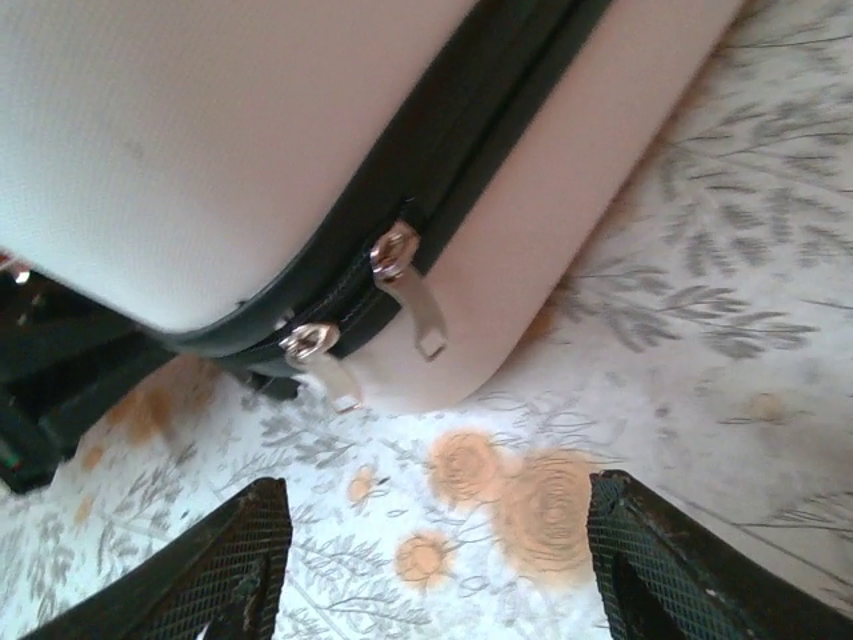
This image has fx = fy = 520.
What left/right and up/down correction puts the zip pulls at column 407, row 287 dead ahead of the jaws? Give it in cm. Tell me briefly.
Answer:
Roughly 0.8 centimeters left and 2.0 centimeters up.
